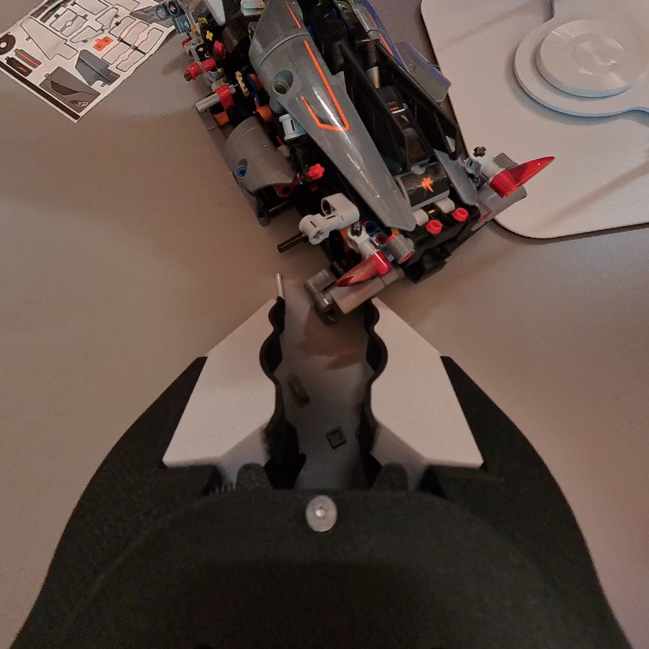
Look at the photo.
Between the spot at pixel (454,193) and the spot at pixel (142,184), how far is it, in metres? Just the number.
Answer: 0.203
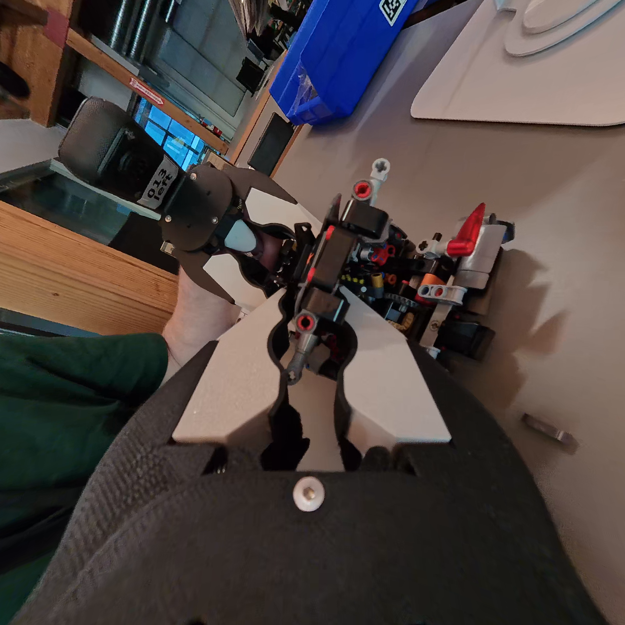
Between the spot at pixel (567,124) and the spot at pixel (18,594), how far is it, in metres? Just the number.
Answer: 0.500
